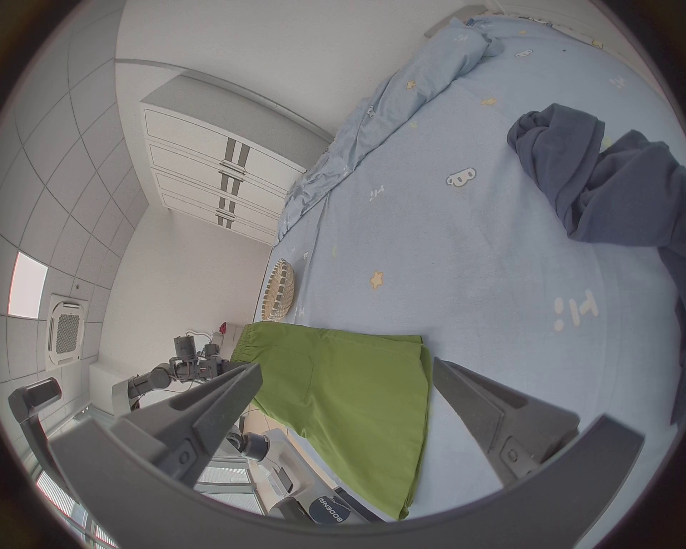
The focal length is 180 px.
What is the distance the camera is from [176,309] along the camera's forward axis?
2.562 meters

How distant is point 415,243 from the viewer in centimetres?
30.3

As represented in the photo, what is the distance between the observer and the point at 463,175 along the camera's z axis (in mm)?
251

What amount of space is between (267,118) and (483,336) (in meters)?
1.839

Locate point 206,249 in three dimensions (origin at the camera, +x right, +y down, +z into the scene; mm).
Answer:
(-2494, -462, 2933)

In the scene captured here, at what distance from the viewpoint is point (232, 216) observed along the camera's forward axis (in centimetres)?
198.7

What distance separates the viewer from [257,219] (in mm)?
2018

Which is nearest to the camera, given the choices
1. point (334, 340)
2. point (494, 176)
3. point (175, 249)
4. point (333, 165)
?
point (494, 176)

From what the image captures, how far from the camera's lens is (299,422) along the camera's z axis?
344mm

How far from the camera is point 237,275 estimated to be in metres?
3.184

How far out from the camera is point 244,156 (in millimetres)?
1189

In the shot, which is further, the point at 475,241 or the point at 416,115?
the point at 416,115

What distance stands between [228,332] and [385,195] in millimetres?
3477

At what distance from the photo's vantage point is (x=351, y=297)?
0.406 m

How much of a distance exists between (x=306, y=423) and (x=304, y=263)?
537mm

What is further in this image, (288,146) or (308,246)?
(288,146)

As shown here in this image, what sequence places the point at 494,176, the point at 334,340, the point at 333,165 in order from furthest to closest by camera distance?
1. the point at 333,165
2. the point at 334,340
3. the point at 494,176

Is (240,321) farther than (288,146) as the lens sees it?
Yes

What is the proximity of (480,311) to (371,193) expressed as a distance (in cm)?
39.5

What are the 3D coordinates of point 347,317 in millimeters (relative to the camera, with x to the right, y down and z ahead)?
(10, 91, 395)

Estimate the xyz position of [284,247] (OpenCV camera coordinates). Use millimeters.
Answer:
(-354, -166, 1112)

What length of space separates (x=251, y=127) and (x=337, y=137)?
87.4 centimetres

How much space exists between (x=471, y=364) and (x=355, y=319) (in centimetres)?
23.0
